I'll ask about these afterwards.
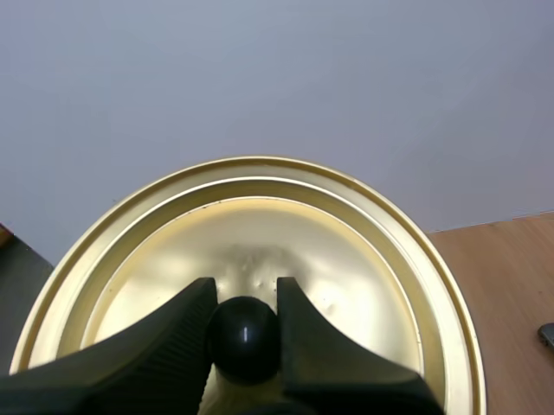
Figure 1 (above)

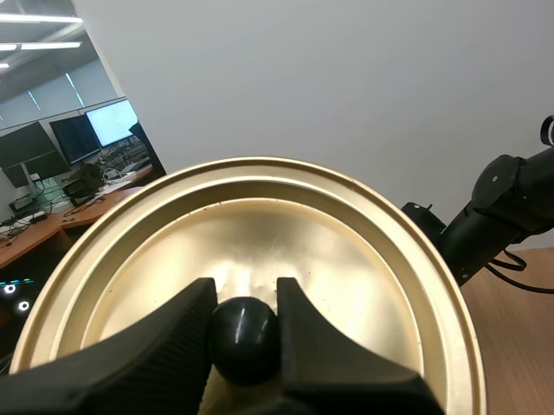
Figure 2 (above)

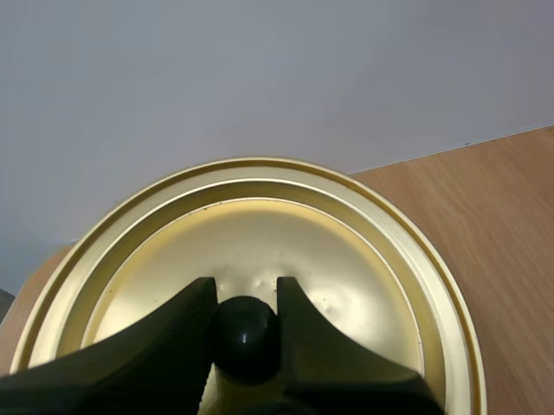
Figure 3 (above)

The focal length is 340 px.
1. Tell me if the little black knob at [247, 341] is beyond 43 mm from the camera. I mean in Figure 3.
Yep.
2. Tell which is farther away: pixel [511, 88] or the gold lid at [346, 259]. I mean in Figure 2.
Pixel [511, 88] lies farther out.
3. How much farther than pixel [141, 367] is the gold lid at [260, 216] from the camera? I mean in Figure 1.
I'd say 89 mm.
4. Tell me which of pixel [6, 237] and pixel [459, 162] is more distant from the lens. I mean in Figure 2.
Pixel [6, 237] is more distant.
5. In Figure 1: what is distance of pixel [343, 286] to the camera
It's roughly 140 mm from the lens.
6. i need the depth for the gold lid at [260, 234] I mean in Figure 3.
Roughly 160 mm.
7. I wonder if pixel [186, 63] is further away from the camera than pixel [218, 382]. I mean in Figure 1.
Yep.
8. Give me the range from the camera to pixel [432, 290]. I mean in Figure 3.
About 132 mm from the camera.
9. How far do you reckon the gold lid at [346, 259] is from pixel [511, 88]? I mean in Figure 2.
Straight line: 493 mm.
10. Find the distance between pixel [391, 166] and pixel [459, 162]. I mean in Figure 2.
My estimate is 107 mm.
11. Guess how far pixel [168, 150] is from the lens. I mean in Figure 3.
I'd say 310 mm.
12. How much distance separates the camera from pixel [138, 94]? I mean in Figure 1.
About 350 mm from the camera.
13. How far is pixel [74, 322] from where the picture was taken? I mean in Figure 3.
Roughly 133 mm.
